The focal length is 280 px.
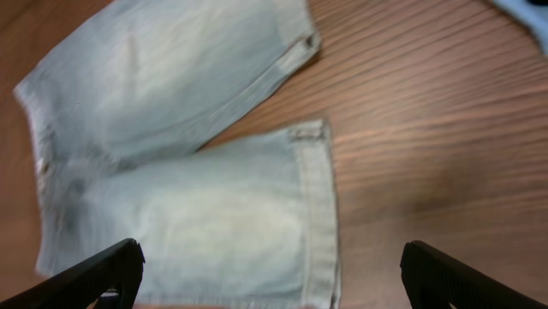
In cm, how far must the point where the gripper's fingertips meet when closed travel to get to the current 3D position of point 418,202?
20.5

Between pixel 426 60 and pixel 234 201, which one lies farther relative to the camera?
pixel 234 201

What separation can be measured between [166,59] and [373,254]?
1.130ft

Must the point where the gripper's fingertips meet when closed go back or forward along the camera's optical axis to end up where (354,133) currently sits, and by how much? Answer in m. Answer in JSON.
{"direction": "forward", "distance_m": 0.177}

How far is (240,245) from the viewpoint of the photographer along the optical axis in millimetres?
333

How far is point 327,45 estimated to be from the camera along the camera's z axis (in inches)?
10.99

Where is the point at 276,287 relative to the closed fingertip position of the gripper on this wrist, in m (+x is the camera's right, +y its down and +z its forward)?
(0.005, 0.115, 0.216)

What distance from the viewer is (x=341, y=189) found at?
0.279 meters

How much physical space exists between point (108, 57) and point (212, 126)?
8.87 inches

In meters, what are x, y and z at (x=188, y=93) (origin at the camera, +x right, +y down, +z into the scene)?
(-0.107, -0.077, 0.358)

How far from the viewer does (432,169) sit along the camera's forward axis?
0.244 meters

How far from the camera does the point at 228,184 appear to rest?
13.27 inches

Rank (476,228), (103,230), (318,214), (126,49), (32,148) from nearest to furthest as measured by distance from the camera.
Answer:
(476,228) → (318,214) → (126,49) → (103,230) → (32,148)

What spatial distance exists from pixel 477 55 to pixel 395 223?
15.9 cm

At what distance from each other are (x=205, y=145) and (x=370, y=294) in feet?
0.811

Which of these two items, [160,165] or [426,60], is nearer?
[426,60]

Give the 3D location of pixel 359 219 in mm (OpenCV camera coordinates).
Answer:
(86, 65, 273)

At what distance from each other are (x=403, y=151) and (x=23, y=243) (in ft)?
2.331

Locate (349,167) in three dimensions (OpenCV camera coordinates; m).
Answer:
(0.077, 0.014, 0.275)

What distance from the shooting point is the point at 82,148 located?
1.504ft

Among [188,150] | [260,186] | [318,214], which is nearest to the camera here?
[318,214]

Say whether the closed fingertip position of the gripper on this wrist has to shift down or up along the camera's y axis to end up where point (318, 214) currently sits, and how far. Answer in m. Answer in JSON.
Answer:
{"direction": "down", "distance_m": 0.028}

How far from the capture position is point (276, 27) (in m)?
0.302

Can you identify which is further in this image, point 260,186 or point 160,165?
point 160,165

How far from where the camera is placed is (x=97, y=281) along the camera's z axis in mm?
71

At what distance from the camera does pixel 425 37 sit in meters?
0.242

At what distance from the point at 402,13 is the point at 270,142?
17.7 cm
